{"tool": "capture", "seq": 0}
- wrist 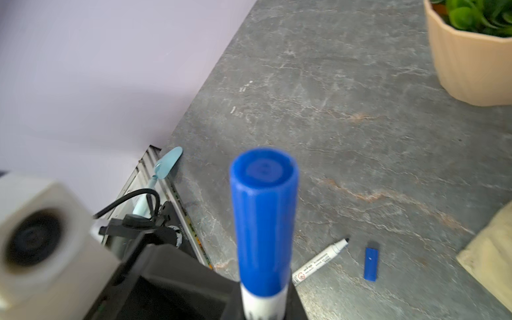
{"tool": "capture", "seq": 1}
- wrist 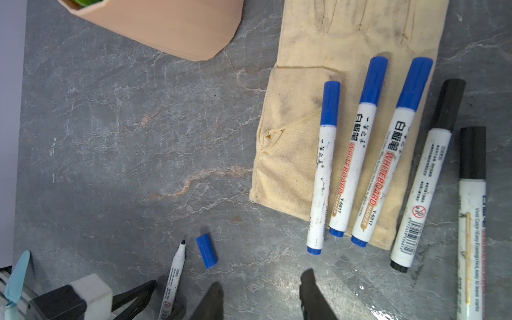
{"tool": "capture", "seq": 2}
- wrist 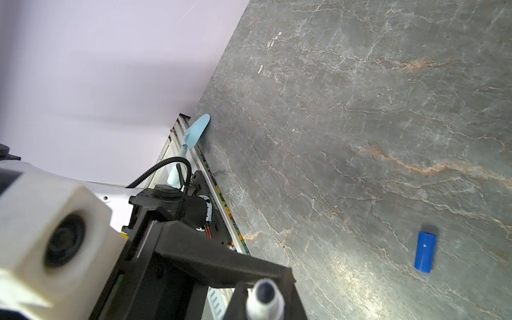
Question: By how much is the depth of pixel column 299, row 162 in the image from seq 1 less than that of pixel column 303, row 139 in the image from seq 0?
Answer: 16.1 centimetres

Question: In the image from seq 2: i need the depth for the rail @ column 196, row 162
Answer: 55.3 centimetres

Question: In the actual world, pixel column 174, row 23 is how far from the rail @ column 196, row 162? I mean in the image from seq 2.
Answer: 29.7 centimetres

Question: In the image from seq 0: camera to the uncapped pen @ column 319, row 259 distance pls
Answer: 28.6 centimetres

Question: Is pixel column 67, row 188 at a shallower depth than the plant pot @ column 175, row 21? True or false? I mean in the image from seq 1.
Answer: false

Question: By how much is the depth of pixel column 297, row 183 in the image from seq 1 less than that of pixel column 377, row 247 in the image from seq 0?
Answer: 5.4 centimetres

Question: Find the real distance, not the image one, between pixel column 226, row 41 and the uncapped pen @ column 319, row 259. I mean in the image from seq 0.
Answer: 55.5 centimetres

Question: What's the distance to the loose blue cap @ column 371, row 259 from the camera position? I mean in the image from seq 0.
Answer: 25.4 centimetres

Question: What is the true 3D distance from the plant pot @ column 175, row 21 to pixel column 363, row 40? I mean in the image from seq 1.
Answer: 15.4 centimetres

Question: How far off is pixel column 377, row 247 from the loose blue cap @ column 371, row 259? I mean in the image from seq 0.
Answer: 1.8 centimetres

